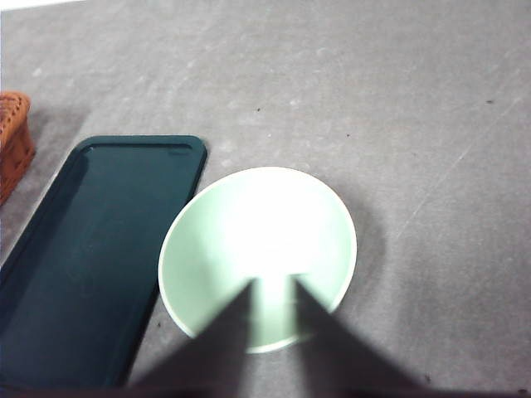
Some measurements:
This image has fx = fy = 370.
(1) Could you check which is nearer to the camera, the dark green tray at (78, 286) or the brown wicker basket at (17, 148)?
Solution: The dark green tray
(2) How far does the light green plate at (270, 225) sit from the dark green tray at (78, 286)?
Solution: 17.2 centimeters
